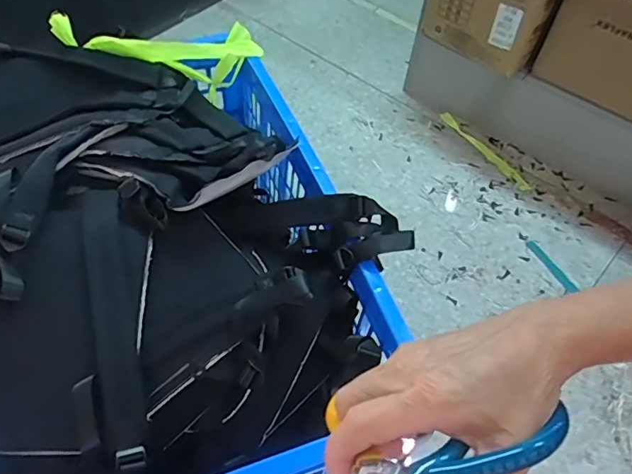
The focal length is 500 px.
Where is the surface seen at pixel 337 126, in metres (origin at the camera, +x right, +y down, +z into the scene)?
(0.065, -0.343, 1.578)

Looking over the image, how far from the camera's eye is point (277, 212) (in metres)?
0.799

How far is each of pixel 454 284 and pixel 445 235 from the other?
148 mm

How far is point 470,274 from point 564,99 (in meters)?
0.525

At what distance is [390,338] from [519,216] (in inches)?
34.38

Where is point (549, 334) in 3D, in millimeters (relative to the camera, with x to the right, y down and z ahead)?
(122, 52, 266)

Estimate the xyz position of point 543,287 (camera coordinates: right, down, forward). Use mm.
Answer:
(550, 123, 1231)

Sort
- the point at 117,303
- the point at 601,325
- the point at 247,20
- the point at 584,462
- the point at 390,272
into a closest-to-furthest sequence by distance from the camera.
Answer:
the point at 601,325 < the point at 117,303 < the point at 584,462 < the point at 390,272 < the point at 247,20

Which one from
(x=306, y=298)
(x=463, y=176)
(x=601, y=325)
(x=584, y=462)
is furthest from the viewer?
(x=463, y=176)

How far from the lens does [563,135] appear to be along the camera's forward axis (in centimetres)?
142.1

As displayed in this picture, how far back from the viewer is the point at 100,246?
634 millimetres

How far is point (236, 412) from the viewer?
25.55 inches

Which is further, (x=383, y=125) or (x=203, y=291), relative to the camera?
(x=383, y=125)

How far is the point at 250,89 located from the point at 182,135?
0.287m

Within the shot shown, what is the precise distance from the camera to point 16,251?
0.637 metres

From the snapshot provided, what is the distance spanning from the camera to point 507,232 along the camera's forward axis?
134.3 centimetres

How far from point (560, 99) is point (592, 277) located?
0.468 metres

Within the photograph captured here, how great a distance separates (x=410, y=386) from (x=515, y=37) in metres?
1.283

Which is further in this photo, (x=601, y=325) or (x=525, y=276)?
(x=525, y=276)

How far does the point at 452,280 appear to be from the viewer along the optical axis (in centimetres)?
123.6

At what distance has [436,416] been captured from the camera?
240mm

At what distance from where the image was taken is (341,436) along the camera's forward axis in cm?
24.5

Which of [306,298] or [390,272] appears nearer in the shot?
[306,298]
